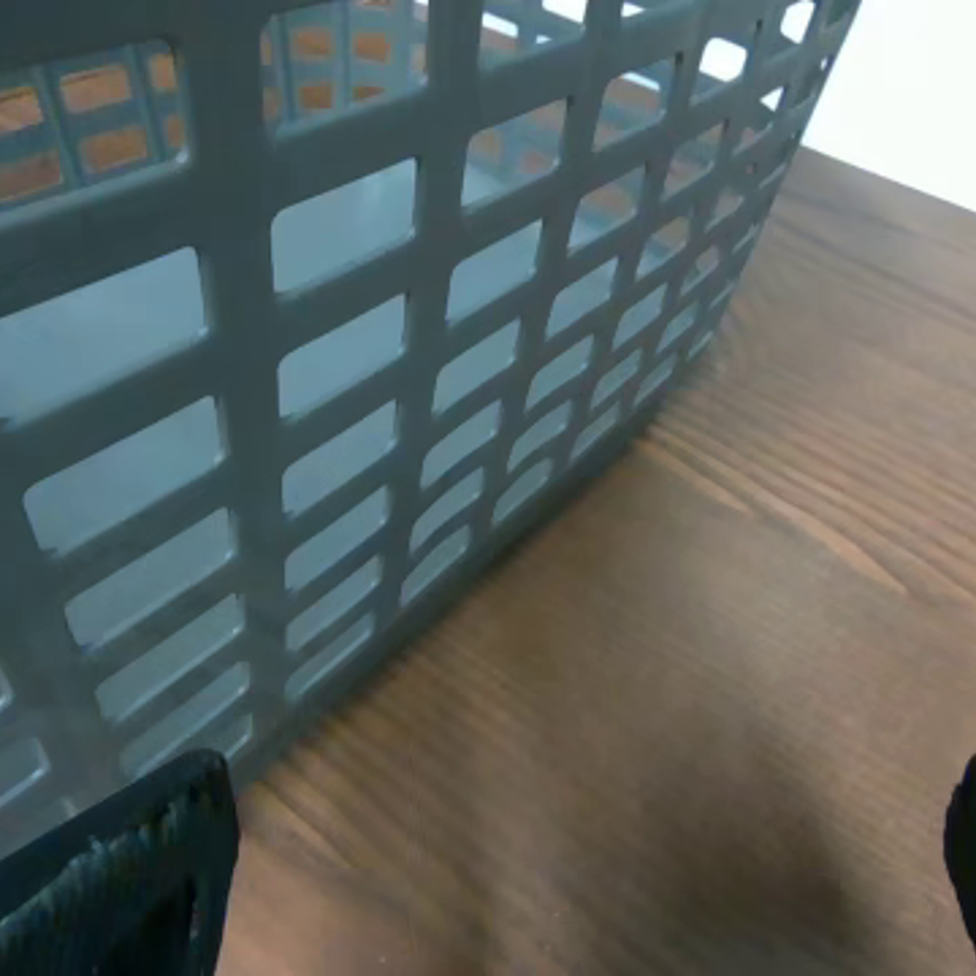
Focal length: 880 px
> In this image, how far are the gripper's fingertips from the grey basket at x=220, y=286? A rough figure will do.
74 mm
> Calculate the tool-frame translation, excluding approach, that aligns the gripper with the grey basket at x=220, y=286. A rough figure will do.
left 44 mm, then up 47 mm
